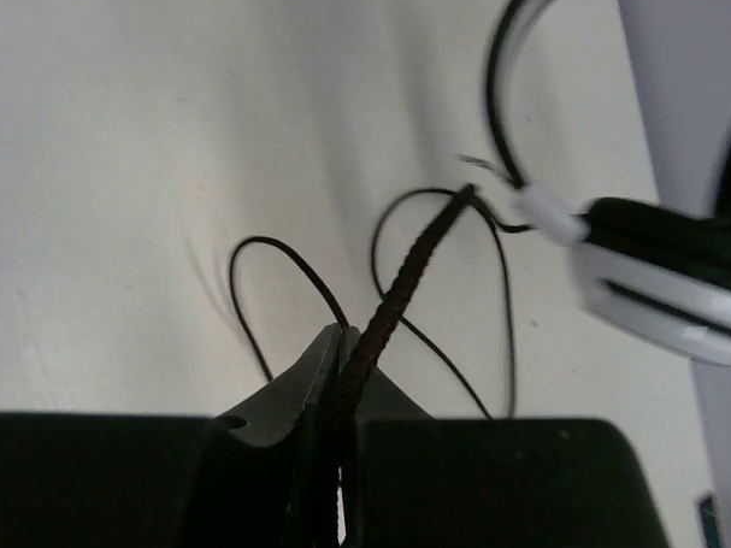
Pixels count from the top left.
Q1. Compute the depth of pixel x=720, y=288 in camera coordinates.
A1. around 17.3 centimeters

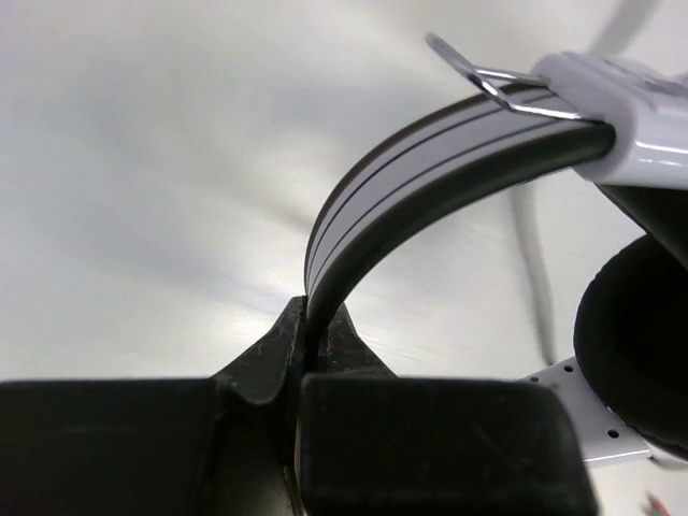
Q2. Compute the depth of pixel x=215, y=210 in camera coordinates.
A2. around 25.1 centimeters

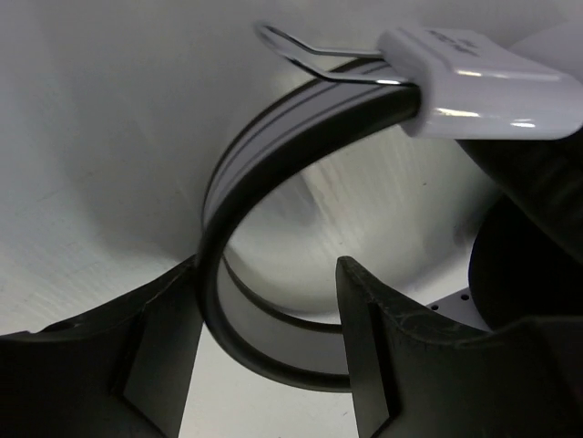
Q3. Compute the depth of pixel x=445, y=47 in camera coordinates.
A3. around 9.6 centimeters

